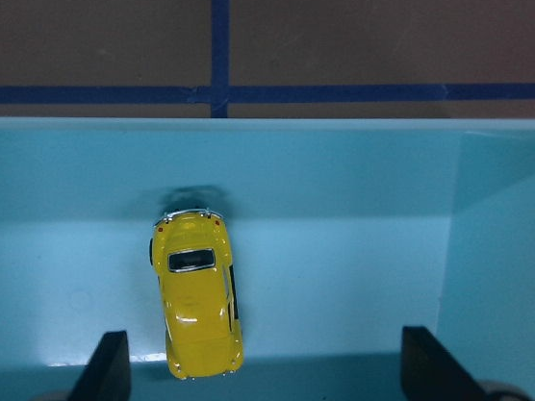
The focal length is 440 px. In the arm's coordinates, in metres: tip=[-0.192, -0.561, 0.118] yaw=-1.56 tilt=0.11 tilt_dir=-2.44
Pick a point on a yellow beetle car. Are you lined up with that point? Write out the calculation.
Yellow beetle car: pixel (190, 244)
Going straight down, the gripper lands at: (235, 240)
Error right in the picture: about -0.027 m
Error up in the picture: about 0.010 m
Picture right, in the arm's axes = (cos(yaw), sin(yaw)) = (cos(-1.56), sin(-1.56)) = (0.011, -1.000)
Picture up, in the arm's axes = (-sin(yaw), cos(yaw)) = (1.000, 0.011)
Move = error right * picture right + error up * picture up = -0.027 * (0.011, -1.000) + 0.010 * (1.000, 0.011) = (0.010, 0.027) m
Target = tip + move = (-0.192, -0.561) + (0.010, 0.027) = (-0.182, -0.534) m
Length of the move = sqrt(0.010^2 + 0.027^2) = 0.029 m
Lined up (within 0.02 m)? 0.029 >= 0.02, so no
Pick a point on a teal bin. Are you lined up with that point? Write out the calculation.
Teal bin: pixel (371, 228)
Going straight down, the gripper lands at: (235, 240)
Error right in the picture: about 0.085 m
Error up in the picture: about 0.005 m
Picture right, in the arm's axes = (cos(yaw), sin(yaw)) = (cos(-1.56), sin(-1.56)) = (0.011, -1.000)
Picture up, in the arm's axes = (-sin(yaw), cos(yaw)) = (1.000, 0.011)
Move = error right * picture right + error up * picture up = 0.085 * (0.011, -1.000) + 0.005 * (1.000, 0.011) = (0.006, -0.085) m
Target = tip + move = (-0.192, -0.561) + (0.006, -0.085) = (-0.186, -0.646) m
Length of the move = sqrt(0.006^2 + (-0.085)^2) = 0.085 m
Lined up (within 0.02 m)? 0.085 >= 0.02, so no
